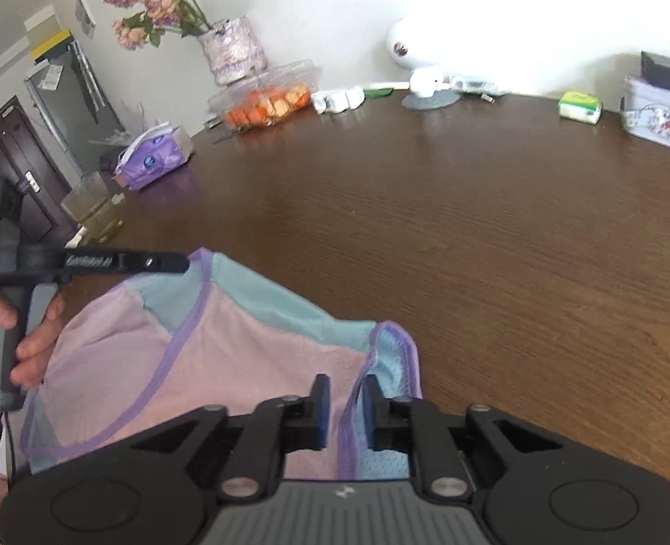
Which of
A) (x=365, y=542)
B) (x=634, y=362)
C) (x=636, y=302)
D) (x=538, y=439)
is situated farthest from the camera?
(x=636, y=302)

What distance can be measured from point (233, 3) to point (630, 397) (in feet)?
3.273

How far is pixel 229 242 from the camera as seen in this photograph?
0.350m

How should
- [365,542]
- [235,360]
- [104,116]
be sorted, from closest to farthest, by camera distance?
[365,542], [235,360], [104,116]

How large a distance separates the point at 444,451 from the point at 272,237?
0.934 ft

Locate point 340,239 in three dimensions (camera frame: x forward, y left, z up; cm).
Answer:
(29.0, -0.4, 2.7)

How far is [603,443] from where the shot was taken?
115mm

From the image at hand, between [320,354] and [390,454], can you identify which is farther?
[320,354]

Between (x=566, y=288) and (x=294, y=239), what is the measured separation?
22.0 centimetres

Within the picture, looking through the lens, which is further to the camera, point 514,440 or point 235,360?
point 235,360

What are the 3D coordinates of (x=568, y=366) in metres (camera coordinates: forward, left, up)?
(0.150, -0.120, -0.047)

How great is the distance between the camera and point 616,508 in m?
0.036

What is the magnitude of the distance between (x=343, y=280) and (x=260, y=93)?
565 mm

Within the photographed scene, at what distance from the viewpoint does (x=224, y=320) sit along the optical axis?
257 millimetres

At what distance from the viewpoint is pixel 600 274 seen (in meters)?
0.179

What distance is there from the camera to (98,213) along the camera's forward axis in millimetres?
521

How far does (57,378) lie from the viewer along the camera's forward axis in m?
0.291

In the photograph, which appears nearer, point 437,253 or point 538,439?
point 538,439

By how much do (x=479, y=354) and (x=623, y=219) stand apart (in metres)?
0.165

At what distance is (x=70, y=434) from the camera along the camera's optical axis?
22.6 centimetres

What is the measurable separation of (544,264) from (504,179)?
4.26 inches

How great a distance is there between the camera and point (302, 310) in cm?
23.9

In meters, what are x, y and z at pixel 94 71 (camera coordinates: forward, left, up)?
(2.122, 2.013, 1.718)
